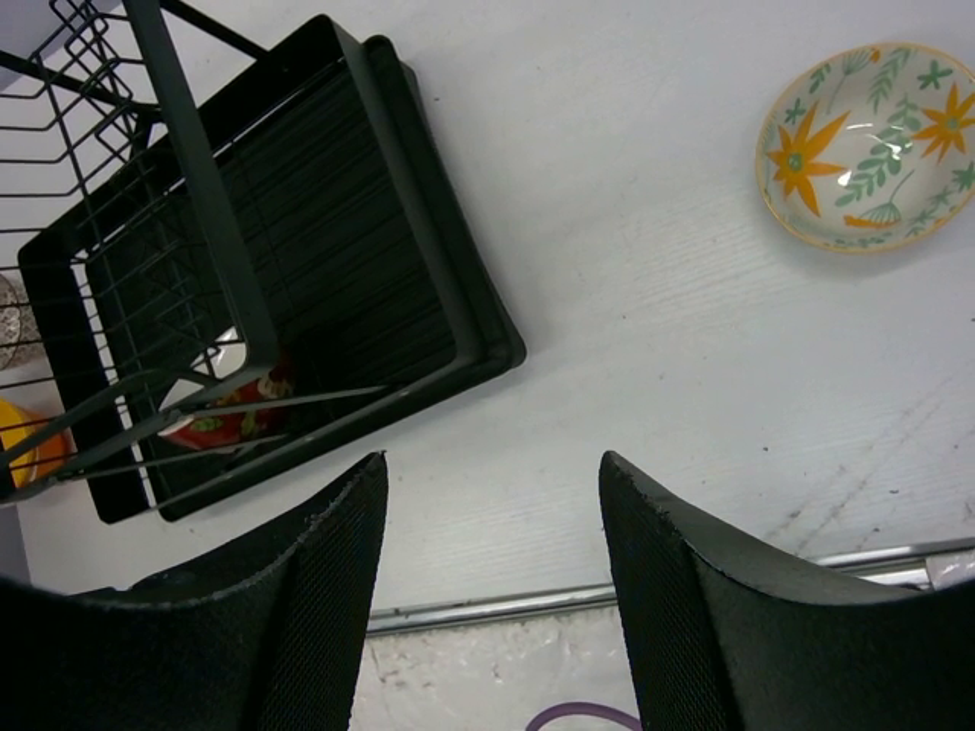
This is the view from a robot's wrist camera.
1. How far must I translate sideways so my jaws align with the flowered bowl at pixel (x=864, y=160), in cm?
right by 23.7
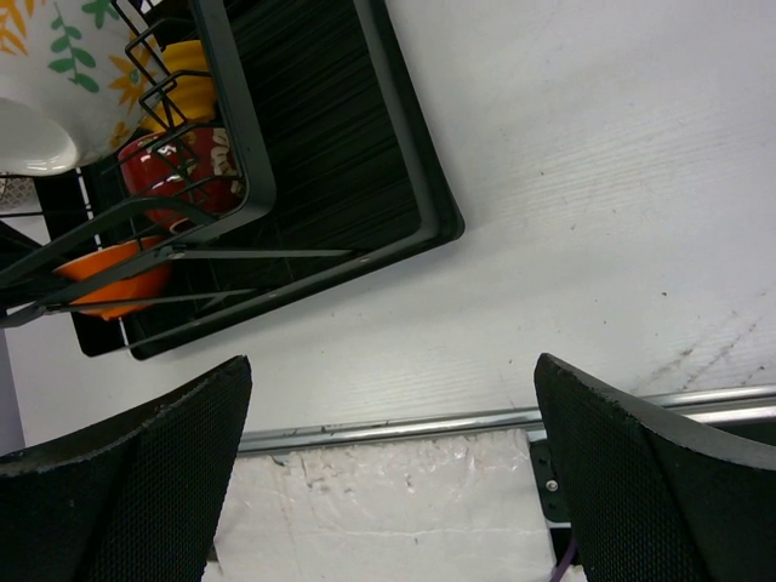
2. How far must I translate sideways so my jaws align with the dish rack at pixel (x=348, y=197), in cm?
left by 4.5
